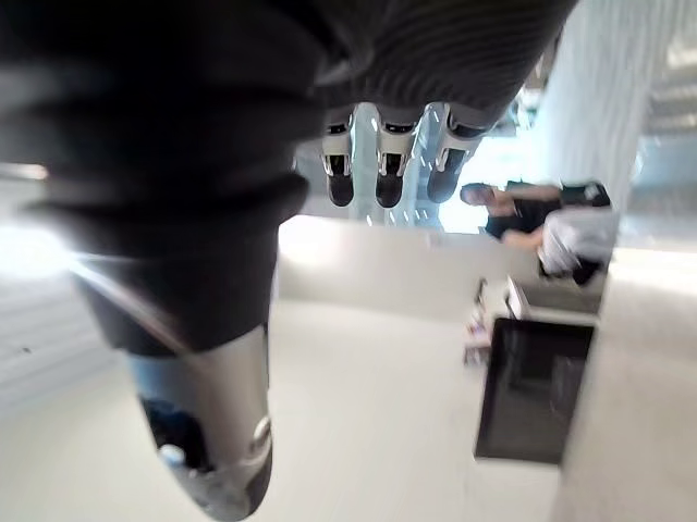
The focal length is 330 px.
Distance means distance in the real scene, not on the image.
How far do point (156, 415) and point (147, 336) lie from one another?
0.075ft

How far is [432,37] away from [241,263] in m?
0.060

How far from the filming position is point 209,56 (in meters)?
0.045

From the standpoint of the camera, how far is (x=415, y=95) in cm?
8.1

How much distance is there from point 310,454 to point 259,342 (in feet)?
4.741

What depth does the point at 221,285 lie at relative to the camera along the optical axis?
0.061 metres

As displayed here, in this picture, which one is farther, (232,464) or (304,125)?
(232,464)

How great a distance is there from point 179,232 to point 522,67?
8.2cm

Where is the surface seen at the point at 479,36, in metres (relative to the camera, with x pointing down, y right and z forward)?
(-0.048, 0.028, 0.066)

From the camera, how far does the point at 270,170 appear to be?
57 millimetres

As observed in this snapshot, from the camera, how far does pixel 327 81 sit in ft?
0.206

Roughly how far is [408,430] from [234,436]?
153.3cm

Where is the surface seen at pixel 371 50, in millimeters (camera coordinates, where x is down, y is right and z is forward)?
(-44, 7, 65)

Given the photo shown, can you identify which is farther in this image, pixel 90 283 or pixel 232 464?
pixel 232 464

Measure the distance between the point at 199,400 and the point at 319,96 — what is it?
0.221ft

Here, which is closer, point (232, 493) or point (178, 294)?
point (178, 294)

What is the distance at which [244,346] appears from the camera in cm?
7.0

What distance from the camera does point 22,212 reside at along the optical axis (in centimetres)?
5.6

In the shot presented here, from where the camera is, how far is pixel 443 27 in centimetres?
6.5

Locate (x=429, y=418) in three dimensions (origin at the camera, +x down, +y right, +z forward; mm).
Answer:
(659, 414, 1499)

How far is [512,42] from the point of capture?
0.224ft
